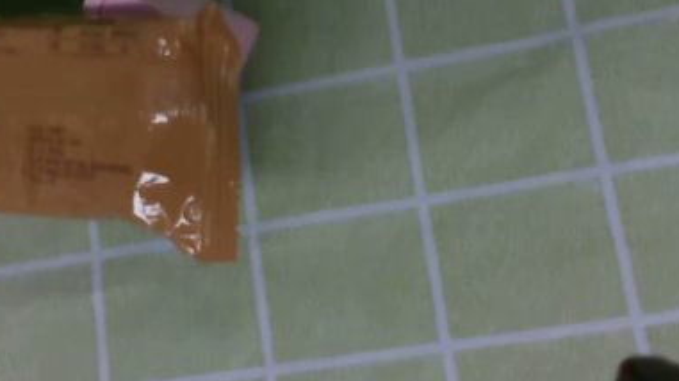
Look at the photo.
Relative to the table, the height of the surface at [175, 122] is 52 mm.
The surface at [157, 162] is 48 mm above the table.
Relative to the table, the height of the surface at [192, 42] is 56 mm.
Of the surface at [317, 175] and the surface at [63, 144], the surface at [63, 144] is higher.
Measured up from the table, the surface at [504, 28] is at 0 mm.
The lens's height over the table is 293 mm.
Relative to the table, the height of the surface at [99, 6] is 42 mm.
